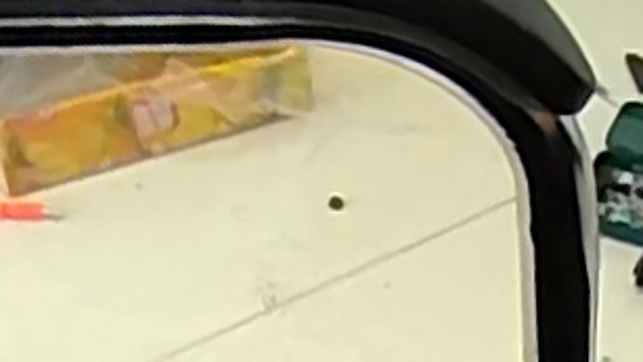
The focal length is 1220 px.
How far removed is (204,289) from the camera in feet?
3.817

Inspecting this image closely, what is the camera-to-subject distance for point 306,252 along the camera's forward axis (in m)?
1.199

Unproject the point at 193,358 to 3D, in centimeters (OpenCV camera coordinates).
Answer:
(-11.3, 15.8, 108.7)

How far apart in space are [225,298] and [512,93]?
0.821 meters

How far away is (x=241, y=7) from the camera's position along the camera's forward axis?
320 millimetres

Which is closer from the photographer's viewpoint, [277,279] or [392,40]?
[392,40]

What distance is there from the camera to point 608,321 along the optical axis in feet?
3.613

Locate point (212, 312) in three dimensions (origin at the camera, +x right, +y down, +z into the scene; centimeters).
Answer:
(-10.0, 12.2, 113.4)

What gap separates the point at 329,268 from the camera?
118.6 centimetres

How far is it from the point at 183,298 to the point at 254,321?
0.083 meters

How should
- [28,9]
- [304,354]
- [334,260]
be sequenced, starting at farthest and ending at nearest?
[334,260] → [304,354] → [28,9]

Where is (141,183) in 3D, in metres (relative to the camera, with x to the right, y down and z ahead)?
(-0.183, 0.002, 1.259)

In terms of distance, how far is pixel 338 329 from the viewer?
3.647 feet

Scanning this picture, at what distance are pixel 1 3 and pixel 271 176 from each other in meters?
0.927

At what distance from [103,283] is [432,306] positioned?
12.25 inches

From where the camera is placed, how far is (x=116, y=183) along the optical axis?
1.262 m

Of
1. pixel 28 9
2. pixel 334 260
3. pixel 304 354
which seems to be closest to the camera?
pixel 28 9

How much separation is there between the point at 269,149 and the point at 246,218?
7.5 centimetres

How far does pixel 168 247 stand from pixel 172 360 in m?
0.141

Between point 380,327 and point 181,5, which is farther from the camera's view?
point 380,327

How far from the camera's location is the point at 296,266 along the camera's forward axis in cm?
118.0

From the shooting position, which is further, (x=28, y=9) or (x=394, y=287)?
(x=394, y=287)

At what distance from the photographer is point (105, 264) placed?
3.862ft
